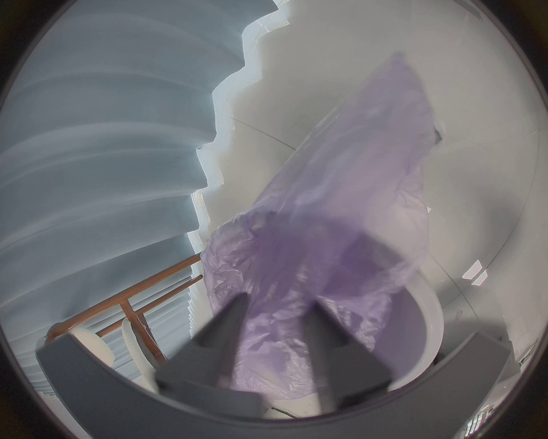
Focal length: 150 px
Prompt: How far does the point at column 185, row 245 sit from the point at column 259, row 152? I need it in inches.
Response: Roughly 20.5 inches in a straight line.

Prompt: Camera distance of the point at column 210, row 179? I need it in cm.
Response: Approximately 47.3 centimetres.

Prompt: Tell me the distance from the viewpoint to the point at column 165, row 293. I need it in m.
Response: Around 0.598 metres.

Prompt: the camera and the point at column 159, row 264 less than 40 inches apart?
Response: yes

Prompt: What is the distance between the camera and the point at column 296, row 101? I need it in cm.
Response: Looks like 25.7 centimetres.

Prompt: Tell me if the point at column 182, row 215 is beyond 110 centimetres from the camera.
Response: no

